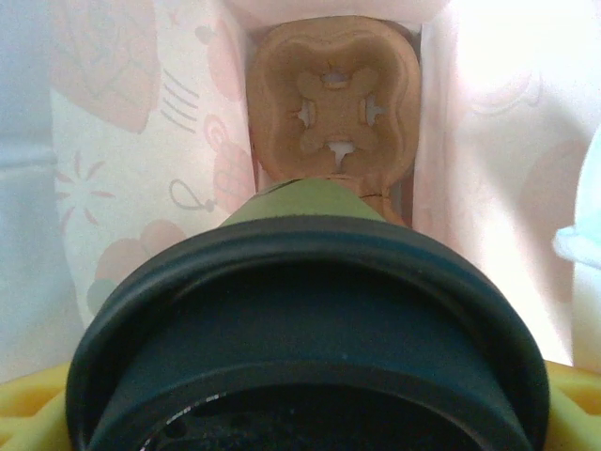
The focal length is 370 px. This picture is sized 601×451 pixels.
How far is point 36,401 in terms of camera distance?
67 millimetres

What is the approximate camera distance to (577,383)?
0.224 ft

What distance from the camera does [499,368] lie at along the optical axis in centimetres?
6.7

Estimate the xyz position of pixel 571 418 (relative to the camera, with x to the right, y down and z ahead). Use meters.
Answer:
(0.043, 0.030, 0.058)

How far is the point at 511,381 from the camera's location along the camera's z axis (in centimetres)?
6.8

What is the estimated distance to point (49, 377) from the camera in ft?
0.238

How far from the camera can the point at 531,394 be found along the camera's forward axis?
0.065 metres

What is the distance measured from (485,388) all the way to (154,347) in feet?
0.168

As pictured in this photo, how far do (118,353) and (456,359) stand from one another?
57mm

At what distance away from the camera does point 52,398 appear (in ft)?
0.221

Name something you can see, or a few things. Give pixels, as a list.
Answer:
- black lid (310, 310)
- brown pulp carrier (331, 108)
- takeout coffee (310, 202)

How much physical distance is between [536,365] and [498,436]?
18 mm

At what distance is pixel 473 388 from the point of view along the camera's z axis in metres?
0.052

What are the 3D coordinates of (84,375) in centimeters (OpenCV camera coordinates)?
(-3.8, 2.5, 6.3)
